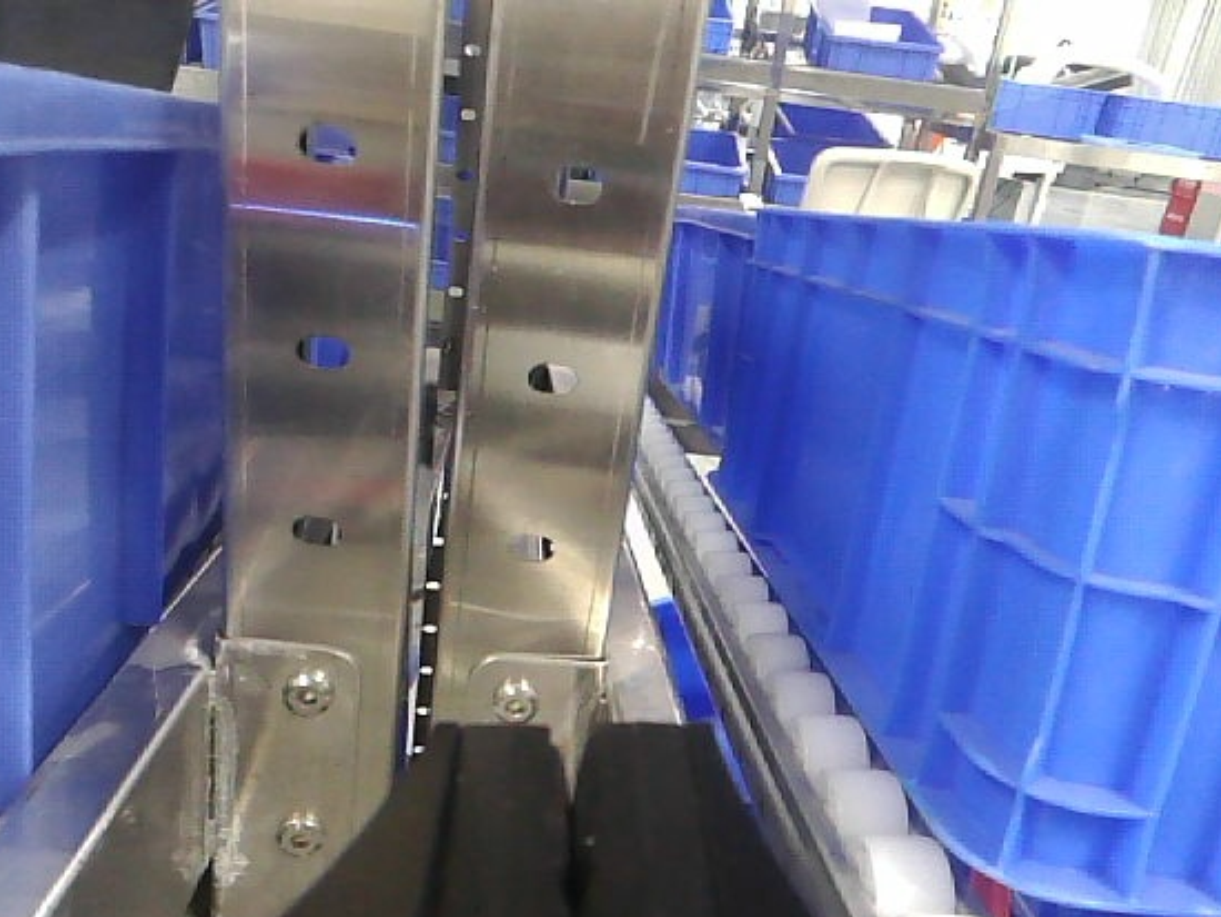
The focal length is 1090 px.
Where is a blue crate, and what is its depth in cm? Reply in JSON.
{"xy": [1022, 511], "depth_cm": 28.3}
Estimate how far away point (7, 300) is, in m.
0.21
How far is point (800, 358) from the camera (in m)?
0.50
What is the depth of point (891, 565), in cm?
36.6
